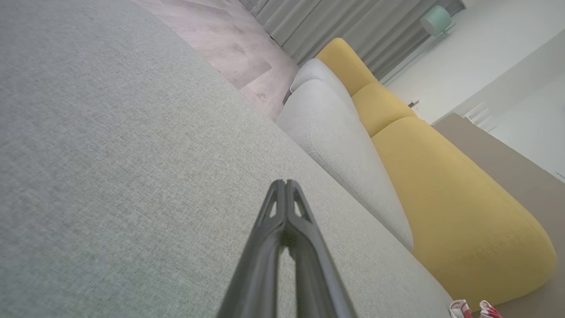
Which of the spot at (55, 101) and the spot at (229, 110) is at the front, depth-wise?
Options: the spot at (55, 101) | the spot at (229, 110)
the spot at (55, 101)
If you stretched a string from the spot at (213, 149) straight to the spot at (500, 75), how long would it be?
Options: 9226 mm | 2174 mm | 3519 mm | 5698 mm
2174 mm
Compute the depth of the spot at (414, 186) in camera coordinates.
Options: 1846 mm | 1036 mm
1036 mm
In three-dimensional space, how far apart are the spot at (534, 237) and the spot at (414, 186)?
Options: 300 mm | 443 mm
443 mm
Is it the case that the spot at (500, 75) lies farther from the camera than the spot at (534, 237)?
Options: Yes | No
Yes
which is deeper the spot at (205, 286) or the spot at (213, 149)
Options: the spot at (213, 149) | the spot at (205, 286)
the spot at (213, 149)
